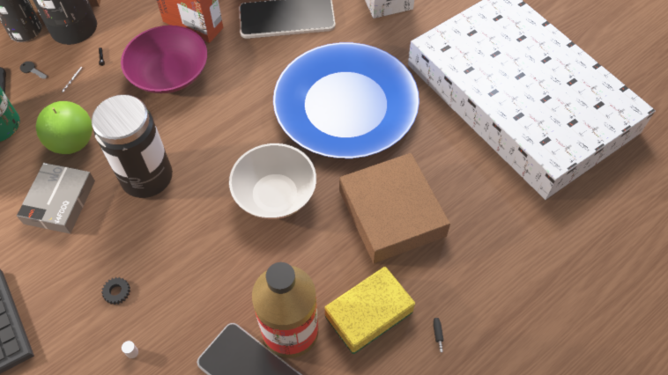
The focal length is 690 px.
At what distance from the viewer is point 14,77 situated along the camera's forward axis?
105.9 centimetres

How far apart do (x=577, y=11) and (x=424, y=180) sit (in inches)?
17.20

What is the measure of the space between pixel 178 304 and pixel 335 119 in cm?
34.7

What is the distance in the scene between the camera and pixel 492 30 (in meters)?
1.028

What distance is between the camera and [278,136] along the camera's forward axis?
998mm

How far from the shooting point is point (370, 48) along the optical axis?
1058mm

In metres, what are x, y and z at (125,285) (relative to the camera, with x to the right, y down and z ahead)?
(-0.265, 0.125, 0.872)

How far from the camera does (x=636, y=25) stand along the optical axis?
1102 millimetres

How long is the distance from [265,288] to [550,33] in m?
0.594

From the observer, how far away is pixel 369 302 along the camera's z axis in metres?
0.833

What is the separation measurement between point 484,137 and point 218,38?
443 millimetres

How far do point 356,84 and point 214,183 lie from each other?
0.861 feet

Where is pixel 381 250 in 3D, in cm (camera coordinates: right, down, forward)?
(5.9, 7.9, 86.7)

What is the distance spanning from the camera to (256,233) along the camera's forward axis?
917 mm

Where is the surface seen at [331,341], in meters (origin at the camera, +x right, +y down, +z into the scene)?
(-0.003, 0.188, 0.841)

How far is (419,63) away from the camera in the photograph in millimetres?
1032

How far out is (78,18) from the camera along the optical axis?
106.0 centimetres
